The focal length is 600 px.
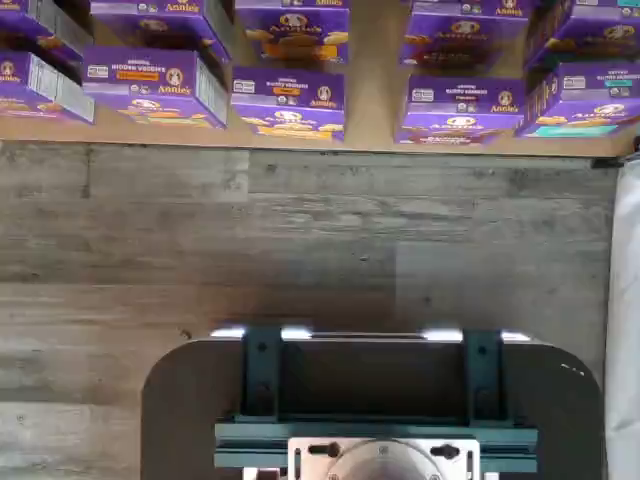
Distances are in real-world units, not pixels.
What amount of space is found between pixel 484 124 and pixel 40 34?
595 millimetres

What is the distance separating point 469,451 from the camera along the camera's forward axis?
0.597 meters

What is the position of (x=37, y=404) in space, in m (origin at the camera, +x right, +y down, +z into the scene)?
(-0.489, 0.258, 1.020)

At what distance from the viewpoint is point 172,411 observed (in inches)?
26.76

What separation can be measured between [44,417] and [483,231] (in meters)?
0.796

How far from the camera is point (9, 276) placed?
3.353 feet

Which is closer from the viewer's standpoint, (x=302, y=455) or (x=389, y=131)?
(x=302, y=455)

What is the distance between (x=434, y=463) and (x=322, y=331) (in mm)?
432

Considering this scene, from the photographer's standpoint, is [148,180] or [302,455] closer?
[302,455]

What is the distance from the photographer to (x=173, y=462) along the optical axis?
2.230ft

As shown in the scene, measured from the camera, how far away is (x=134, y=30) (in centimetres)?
79.4

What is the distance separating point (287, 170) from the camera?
1002 mm

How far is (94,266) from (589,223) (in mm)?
821

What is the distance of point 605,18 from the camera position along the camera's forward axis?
719 millimetres

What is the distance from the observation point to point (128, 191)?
3.321 ft

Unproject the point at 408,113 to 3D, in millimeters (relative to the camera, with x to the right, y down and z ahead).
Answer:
(97, -167, 733)

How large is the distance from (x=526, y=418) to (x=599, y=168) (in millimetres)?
502

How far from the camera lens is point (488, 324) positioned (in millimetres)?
995

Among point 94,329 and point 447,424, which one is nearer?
point 447,424

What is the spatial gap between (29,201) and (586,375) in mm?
888

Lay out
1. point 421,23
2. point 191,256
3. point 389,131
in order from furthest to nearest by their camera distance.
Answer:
1. point 191,256
2. point 389,131
3. point 421,23

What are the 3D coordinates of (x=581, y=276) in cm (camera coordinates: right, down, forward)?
(41.3, 4.2, 98.9)

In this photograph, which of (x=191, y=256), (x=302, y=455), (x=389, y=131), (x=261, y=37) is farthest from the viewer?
(x=191, y=256)
